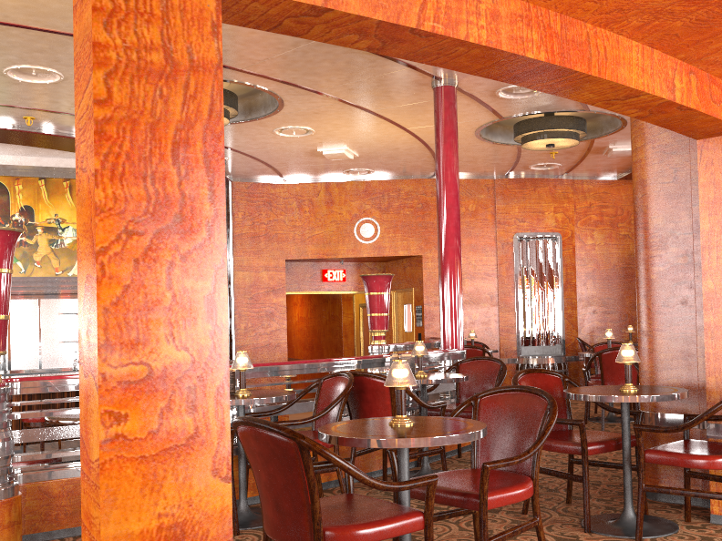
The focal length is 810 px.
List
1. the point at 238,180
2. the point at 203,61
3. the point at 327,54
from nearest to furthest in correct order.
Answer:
the point at 203,61
the point at 327,54
the point at 238,180

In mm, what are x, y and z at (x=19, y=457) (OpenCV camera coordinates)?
(-1810, 995, 4325)

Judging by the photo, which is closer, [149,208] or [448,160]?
[149,208]

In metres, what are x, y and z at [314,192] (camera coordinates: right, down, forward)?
(-0.66, -1.13, 11.80)

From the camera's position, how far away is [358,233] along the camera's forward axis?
11.7 m

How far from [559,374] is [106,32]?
138 inches

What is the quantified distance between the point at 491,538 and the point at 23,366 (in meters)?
9.31

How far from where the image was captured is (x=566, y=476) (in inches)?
167

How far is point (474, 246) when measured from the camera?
38.4ft

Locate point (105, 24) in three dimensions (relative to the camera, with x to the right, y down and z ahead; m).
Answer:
(-0.64, -0.62, 2.09)

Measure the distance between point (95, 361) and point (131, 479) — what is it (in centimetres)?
31

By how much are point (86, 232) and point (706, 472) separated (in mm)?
3821

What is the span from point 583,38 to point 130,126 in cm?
183

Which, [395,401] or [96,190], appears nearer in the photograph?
[96,190]

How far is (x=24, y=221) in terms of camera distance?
10.8 meters

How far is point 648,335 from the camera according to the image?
4814 mm

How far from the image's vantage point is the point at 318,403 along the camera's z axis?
16.6 feet

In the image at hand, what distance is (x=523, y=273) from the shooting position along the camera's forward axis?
11891 mm

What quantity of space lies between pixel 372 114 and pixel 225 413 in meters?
6.34

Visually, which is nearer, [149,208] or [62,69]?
[149,208]

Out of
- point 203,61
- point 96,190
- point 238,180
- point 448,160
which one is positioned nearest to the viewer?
point 96,190

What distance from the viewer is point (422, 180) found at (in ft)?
38.3

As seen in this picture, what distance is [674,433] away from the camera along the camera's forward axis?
4674mm
